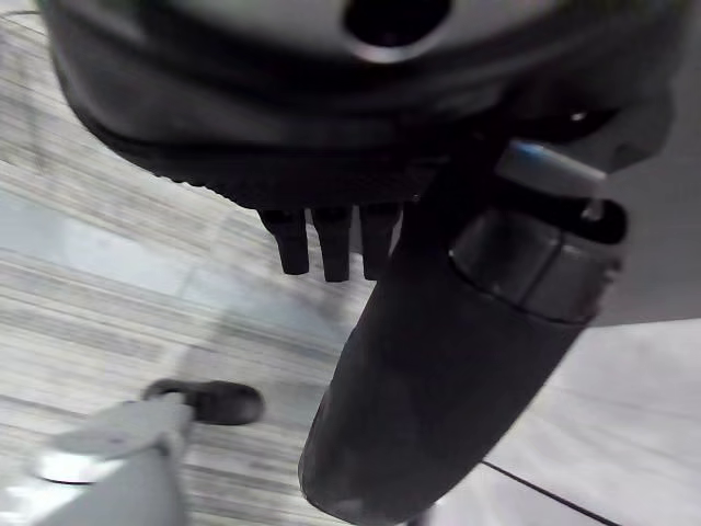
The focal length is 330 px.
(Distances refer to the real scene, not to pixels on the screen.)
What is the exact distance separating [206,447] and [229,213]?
434 mm

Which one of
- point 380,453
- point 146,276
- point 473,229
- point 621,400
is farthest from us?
point 146,276

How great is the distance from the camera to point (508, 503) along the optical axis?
1.629ft

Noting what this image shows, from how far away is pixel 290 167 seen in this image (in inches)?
2.63

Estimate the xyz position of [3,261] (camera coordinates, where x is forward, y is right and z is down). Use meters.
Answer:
(0.541, -0.604, -0.025)

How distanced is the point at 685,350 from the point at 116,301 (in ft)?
2.676

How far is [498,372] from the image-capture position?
61mm

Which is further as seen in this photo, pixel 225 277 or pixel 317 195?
pixel 225 277

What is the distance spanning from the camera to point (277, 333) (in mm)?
648

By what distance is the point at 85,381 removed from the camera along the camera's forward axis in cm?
55.0

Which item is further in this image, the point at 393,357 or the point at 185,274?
the point at 185,274

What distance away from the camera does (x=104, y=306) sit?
573 mm

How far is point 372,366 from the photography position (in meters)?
0.072

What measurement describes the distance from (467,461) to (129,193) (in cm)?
73.3

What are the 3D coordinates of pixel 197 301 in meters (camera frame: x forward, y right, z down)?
(0.616, -0.315, 0.048)

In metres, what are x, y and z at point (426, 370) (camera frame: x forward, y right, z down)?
(0.065, 0.012, 0.019)

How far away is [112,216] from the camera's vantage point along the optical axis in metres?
0.597

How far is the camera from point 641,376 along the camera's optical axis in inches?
15.52

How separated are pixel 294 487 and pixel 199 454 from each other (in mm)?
180

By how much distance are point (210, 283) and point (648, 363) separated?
677mm

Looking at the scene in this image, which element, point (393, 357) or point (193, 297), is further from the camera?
point (193, 297)

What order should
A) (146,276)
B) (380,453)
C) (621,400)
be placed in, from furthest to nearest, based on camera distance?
(146,276), (621,400), (380,453)

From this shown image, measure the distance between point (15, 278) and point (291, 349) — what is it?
0.469 meters
